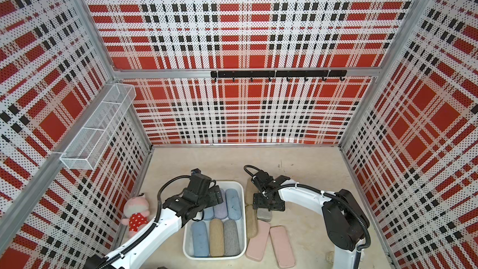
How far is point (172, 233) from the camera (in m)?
0.541
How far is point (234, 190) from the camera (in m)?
1.014
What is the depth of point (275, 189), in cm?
65.7
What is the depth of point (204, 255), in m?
0.813
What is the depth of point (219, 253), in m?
0.813
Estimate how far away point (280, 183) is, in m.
0.674
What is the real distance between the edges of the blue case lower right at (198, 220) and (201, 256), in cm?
15.1
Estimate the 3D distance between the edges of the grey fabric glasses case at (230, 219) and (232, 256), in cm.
15.1
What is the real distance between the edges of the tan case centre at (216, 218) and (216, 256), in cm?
15.7
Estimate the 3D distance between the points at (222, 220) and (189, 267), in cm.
22.8
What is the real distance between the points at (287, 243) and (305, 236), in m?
0.095
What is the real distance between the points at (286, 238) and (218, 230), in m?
0.287
